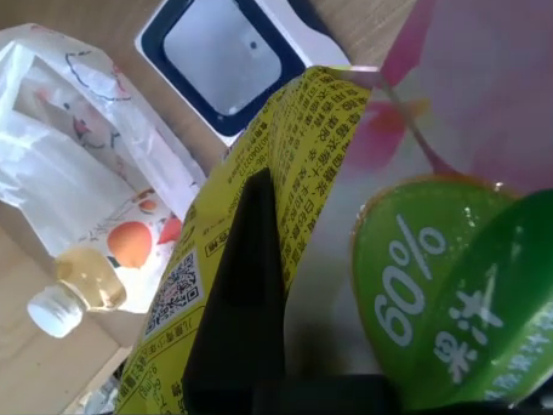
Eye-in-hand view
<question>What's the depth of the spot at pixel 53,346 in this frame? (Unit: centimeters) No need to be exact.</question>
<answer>Roughly 63cm from the viewpoint.</answer>
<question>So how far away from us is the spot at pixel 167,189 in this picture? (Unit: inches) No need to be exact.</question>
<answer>Close to 12in.</answer>
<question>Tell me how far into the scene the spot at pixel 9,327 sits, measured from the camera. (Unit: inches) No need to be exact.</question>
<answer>23in, roughly.</answer>
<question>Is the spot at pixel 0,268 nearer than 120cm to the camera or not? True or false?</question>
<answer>true</answer>
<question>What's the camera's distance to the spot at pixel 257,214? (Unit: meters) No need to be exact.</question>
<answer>Roughly 0.09m from the viewpoint.</answer>
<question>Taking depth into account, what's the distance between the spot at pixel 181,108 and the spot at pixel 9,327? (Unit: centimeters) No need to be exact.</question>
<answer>Estimated: 50cm.</answer>
